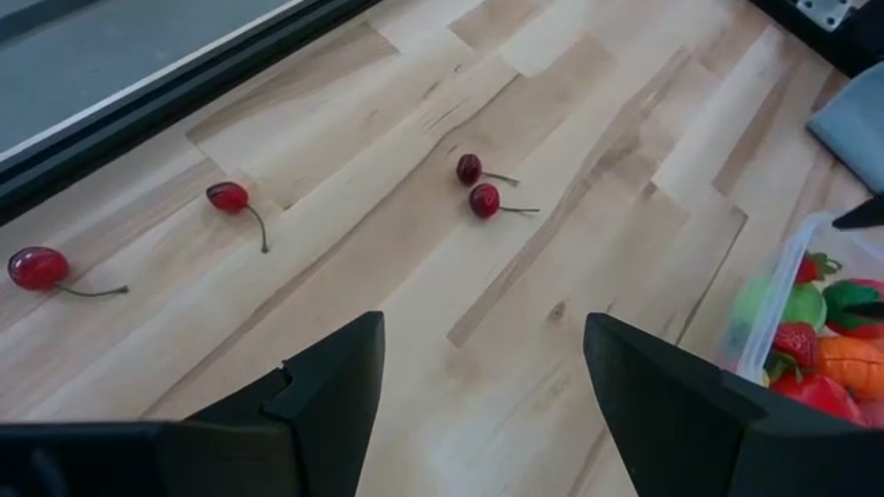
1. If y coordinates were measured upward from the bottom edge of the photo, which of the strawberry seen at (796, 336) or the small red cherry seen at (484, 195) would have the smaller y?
The strawberry
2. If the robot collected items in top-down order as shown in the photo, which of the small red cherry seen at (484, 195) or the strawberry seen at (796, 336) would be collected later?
The strawberry
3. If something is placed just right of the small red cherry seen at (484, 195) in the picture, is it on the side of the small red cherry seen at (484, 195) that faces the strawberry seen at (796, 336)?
Yes
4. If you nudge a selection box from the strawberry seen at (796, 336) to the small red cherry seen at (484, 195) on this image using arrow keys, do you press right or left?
Left
